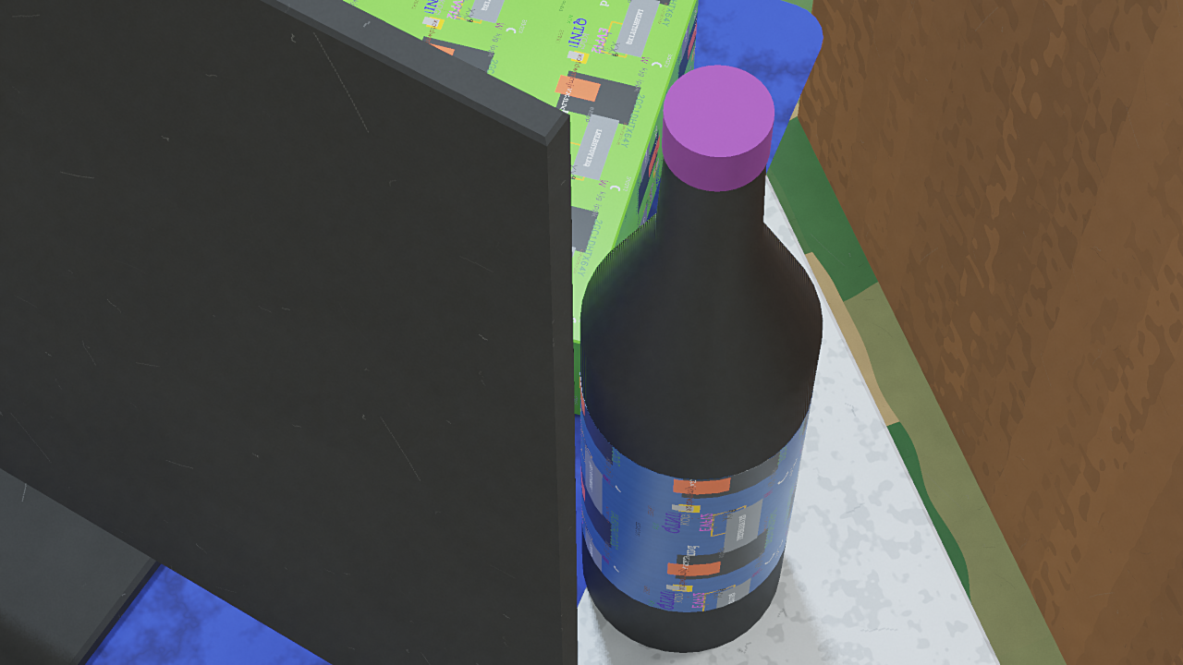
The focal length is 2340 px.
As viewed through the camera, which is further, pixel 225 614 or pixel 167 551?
pixel 225 614

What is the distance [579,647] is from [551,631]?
254 mm

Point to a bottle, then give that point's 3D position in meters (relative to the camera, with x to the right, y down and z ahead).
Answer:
(696, 384), at (0.031, 0.016, 0.703)

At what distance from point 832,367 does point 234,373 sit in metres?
0.381

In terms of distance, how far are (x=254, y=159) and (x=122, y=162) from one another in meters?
0.054

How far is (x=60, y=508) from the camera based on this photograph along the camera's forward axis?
894 millimetres

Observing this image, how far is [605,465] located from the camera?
0.768 m

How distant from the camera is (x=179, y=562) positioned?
0.777 m

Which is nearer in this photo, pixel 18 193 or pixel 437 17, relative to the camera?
pixel 18 193

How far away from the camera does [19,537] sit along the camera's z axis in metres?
0.888

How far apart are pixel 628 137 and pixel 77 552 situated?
26.5cm

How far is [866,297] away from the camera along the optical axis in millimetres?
1649

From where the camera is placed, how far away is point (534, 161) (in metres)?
0.427

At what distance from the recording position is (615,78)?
3.053 feet

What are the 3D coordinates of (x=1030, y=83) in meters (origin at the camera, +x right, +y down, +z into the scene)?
(0.238, -0.135, 1.274)

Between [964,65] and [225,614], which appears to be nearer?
[225,614]

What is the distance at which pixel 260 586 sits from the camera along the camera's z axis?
0.747 meters

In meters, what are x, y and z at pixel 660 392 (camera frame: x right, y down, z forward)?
(0.021, 0.018, 0.708)
